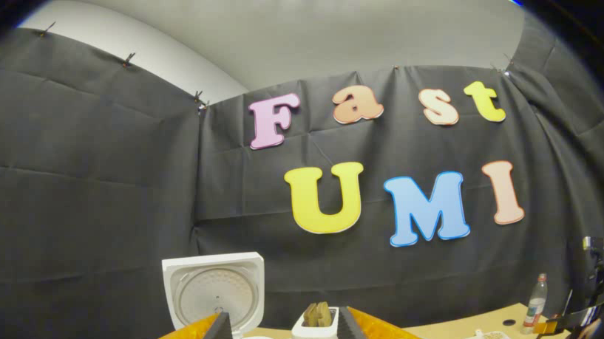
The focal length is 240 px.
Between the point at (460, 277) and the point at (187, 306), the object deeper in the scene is the point at (460, 277).
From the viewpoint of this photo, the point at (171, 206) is 41 in away.
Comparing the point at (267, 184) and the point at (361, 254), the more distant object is the point at (267, 184).
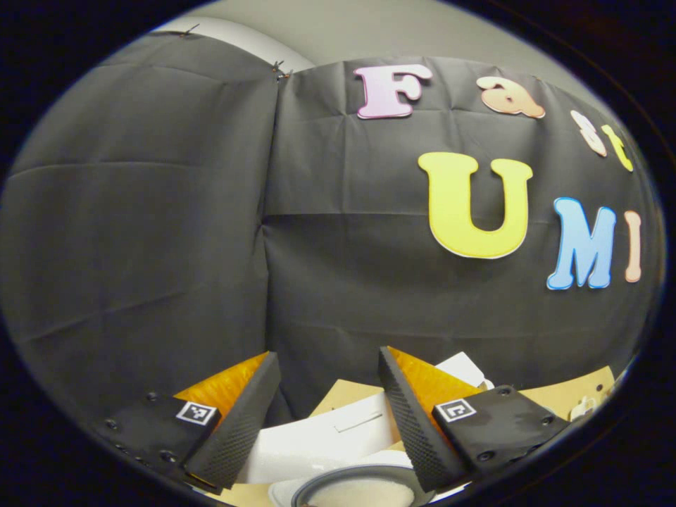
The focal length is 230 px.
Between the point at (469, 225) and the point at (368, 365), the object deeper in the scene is the point at (368, 365).
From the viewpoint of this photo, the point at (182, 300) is 20 in away.
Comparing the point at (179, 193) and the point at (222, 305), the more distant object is the point at (222, 305).
